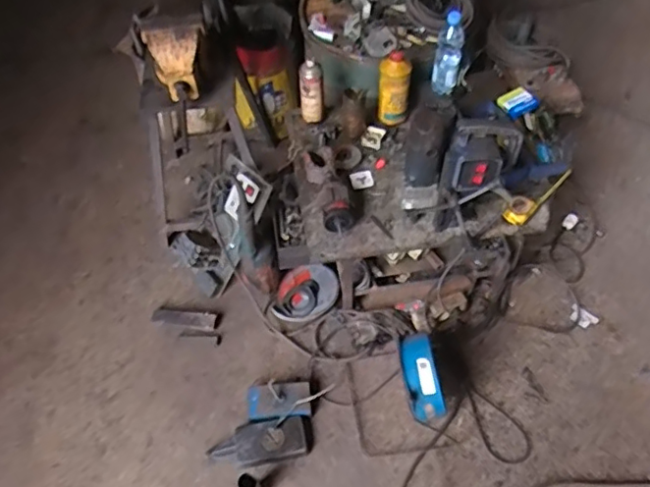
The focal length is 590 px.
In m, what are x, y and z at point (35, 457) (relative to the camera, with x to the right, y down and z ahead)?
(-0.695, 0.513, 1.421)

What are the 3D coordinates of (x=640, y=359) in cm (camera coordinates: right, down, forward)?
(81.3, 30.0, 152.2)

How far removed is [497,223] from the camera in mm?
1439

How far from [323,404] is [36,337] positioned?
2.608 ft

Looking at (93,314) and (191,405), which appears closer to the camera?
(191,405)

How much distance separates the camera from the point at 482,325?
1.595 meters

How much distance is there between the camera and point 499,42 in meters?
1.766

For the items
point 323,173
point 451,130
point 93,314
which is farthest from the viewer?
point 93,314

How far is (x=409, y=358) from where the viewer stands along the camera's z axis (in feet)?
4.325

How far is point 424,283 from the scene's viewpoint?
1.625m

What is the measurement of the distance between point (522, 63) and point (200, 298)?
3.783 ft

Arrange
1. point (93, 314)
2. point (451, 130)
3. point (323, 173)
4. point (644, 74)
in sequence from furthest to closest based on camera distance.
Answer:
point (644, 74), point (93, 314), point (323, 173), point (451, 130)

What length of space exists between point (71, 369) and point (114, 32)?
1.456 m

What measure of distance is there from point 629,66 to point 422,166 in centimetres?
136.0

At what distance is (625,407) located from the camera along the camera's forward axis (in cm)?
145.5

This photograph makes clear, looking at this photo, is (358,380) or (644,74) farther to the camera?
(644,74)

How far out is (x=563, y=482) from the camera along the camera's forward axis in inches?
53.50

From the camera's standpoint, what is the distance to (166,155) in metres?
1.907

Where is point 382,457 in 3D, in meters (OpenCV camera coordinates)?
(0.137, 0.510, 1.411)

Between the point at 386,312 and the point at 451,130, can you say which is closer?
the point at 451,130

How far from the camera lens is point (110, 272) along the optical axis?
1.700 meters

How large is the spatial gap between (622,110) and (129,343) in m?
1.757

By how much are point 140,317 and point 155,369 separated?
164 millimetres
